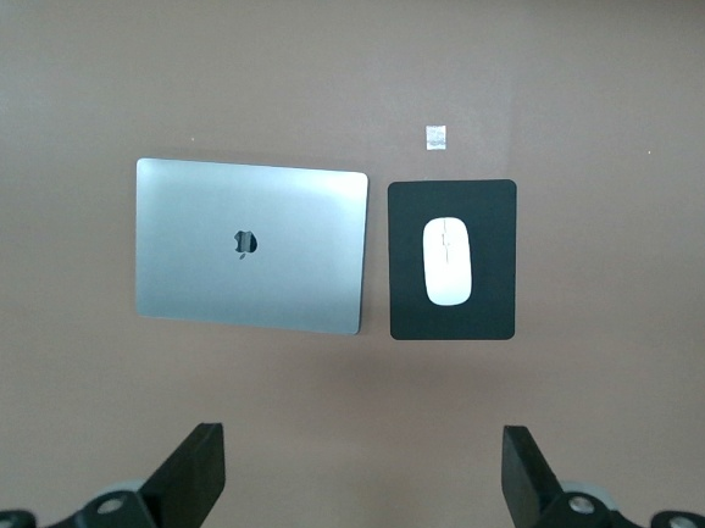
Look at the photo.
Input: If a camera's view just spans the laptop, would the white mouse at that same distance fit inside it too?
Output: Yes.
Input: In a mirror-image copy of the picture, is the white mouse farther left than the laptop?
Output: Yes.
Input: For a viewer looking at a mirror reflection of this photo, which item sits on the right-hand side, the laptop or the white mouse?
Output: The laptop.
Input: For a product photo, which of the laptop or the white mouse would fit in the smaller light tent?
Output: The white mouse.
